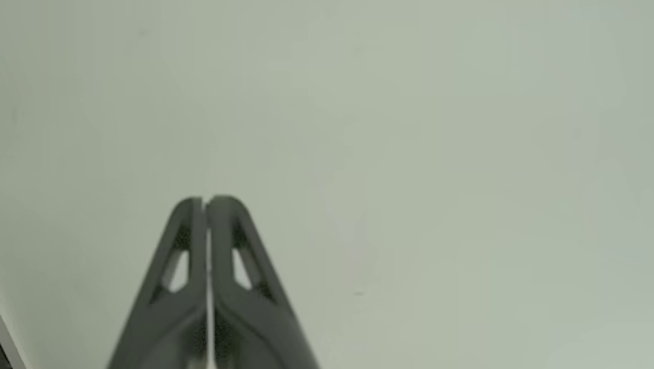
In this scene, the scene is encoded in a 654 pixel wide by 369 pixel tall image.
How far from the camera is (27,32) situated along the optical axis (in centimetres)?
58.1

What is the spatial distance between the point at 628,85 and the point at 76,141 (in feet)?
2.063

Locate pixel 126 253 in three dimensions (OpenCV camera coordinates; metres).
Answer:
(-0.271, 0.096, 0.757)

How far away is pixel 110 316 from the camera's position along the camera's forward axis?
0.814 m

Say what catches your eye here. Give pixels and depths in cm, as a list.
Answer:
- wall (213,96): 65.2 cm

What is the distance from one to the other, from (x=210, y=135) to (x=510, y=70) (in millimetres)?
338

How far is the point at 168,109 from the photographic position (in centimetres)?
65.3

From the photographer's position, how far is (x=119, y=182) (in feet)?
2.288

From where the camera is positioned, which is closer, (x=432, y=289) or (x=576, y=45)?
(x=576, y=45)

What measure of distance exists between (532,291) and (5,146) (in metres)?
0.723

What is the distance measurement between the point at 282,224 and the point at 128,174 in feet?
0.689

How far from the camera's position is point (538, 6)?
2.108 feet

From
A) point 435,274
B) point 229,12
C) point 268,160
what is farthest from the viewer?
point 435,274

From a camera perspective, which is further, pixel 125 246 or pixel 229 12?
pixel 125 246

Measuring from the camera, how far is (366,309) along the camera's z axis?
2.792 feet

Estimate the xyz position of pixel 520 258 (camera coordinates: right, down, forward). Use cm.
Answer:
(24.5, 9.6, 82.3)

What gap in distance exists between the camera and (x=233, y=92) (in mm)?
652

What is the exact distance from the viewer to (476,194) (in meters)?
0.762
